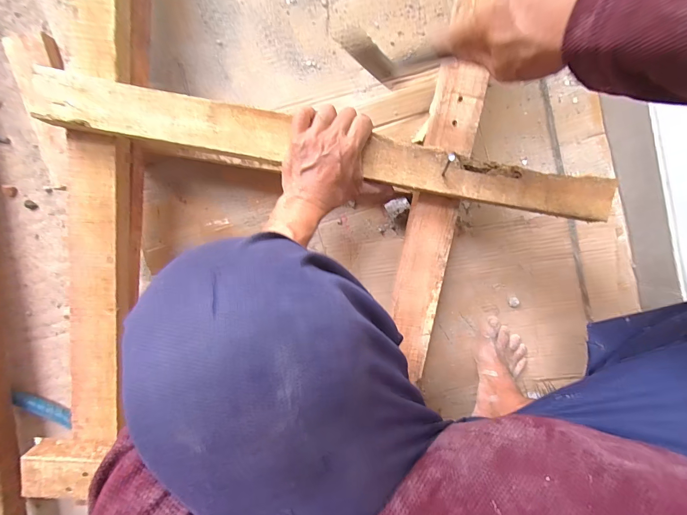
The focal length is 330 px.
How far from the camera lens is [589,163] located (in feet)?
1.83

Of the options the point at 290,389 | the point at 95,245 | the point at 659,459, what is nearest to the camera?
the point at 290,389

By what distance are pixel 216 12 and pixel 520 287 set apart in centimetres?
66.3

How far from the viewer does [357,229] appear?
557mm

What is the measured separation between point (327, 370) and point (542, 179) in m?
0.41

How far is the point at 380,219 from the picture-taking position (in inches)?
21.87

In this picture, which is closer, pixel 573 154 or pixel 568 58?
pixel 568 58

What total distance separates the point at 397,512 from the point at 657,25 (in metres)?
0.29

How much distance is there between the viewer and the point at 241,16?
502 mm

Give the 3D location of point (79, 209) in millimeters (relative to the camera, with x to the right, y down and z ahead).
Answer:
(-331, -60, 414)

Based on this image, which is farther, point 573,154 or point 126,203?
point 573,154

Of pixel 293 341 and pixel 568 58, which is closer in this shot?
pixel 293 341

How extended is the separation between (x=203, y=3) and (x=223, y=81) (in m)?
0.11

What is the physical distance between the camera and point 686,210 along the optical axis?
0.47 metres

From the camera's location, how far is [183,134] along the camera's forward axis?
0.39 metres

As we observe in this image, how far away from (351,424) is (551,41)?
0.27 m

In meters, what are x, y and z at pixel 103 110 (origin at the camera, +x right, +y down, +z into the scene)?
(-0.277, -0.170, 0.382)

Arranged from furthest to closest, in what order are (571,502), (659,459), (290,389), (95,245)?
1. (95,245)
2. (659,459)
3. (571,502)
4. (290,389)

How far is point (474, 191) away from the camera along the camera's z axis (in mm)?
414

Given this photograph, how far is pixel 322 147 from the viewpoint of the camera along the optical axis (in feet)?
1.22

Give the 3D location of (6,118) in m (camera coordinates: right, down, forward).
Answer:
(-0.541, -0.223, 0.532)

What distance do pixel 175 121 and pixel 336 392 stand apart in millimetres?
385

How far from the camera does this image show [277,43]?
1.675ft
